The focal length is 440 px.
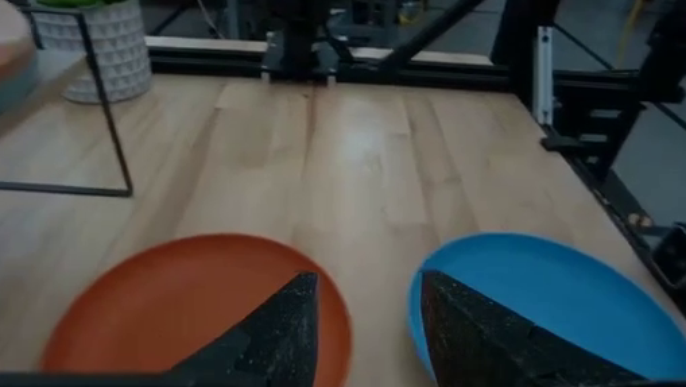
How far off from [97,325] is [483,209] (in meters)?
0.372

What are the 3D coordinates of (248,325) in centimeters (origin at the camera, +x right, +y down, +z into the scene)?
(-1.6, 2.3, 7.3)

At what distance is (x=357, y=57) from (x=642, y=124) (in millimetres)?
2581

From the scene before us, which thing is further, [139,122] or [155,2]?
[155,2]

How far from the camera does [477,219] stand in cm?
45.3

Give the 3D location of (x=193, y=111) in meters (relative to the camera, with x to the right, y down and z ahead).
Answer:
(-0.207, -0.113, 0.607)

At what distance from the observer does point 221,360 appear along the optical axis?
0.061m

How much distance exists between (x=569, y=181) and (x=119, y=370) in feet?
1.661

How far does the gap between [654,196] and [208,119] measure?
2.165 metres

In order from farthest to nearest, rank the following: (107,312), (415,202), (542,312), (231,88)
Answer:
(231,88) → (415,202) → (542,312) → (107,312)

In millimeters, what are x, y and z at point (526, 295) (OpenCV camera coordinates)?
(152, 85, 359)

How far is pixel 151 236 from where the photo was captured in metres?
0.397

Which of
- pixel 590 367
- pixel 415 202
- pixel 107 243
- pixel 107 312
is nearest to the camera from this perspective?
pixel 590 367

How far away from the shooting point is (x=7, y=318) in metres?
0.313

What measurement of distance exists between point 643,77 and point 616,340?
0.599 metres

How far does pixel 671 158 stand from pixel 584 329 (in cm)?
254.0

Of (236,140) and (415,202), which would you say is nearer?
(415,202)

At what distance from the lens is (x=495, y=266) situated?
0.379 meters

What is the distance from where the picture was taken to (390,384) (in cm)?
29.3

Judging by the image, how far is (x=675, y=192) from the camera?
81.43 inches

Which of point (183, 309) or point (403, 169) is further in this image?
point (403, 169)

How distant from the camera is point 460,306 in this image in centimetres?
8.2

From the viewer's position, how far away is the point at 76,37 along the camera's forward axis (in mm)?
544
